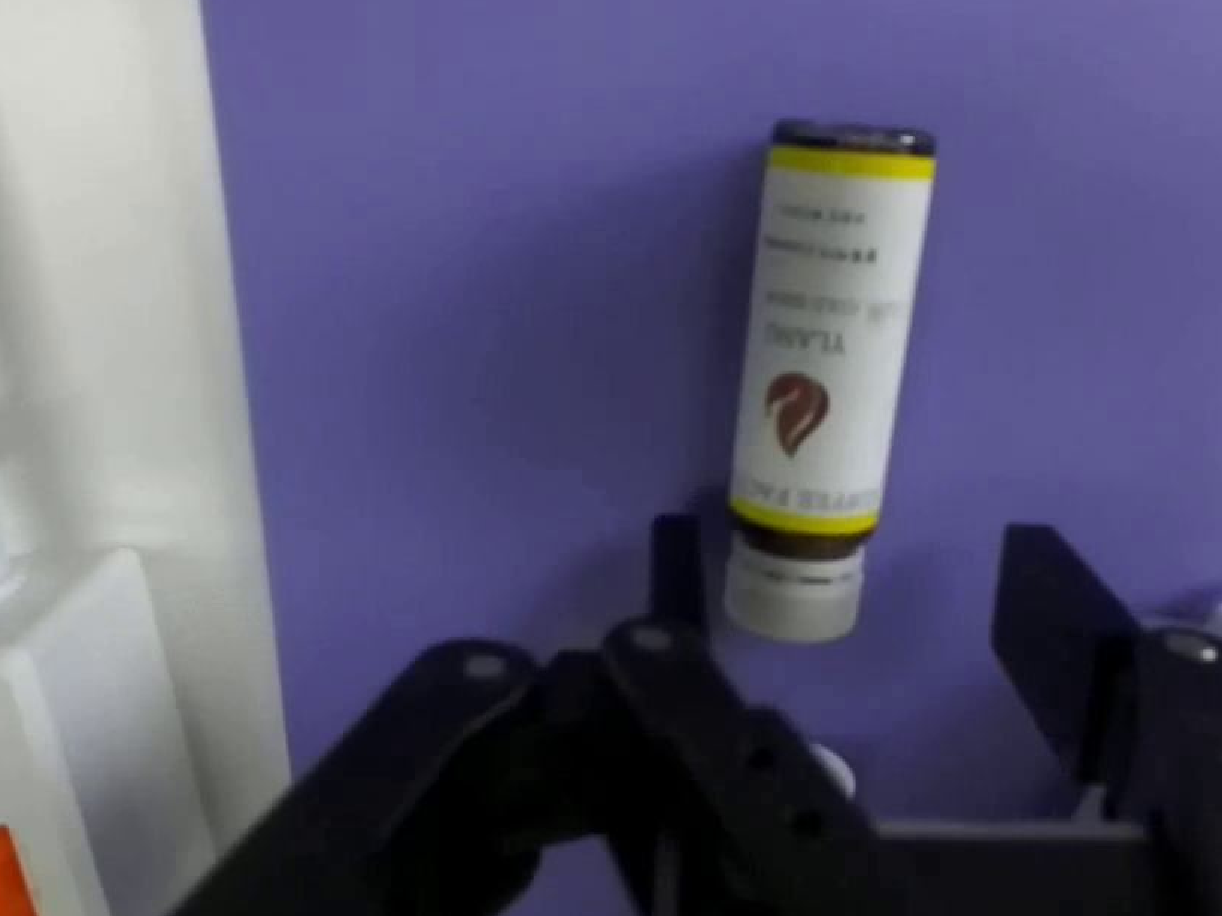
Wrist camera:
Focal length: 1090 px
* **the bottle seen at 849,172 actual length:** 8.0 centimeters.
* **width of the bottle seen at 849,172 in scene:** 2.4 centimeters.
